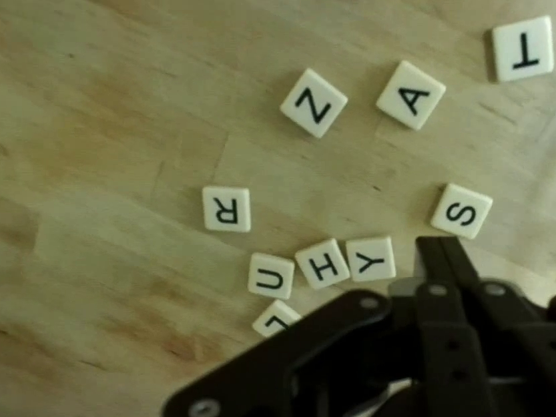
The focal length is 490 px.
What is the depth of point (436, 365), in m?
0.090
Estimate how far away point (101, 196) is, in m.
0.208
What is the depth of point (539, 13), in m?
0.166
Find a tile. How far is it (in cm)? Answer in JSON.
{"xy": [412, 95], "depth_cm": 17.6}
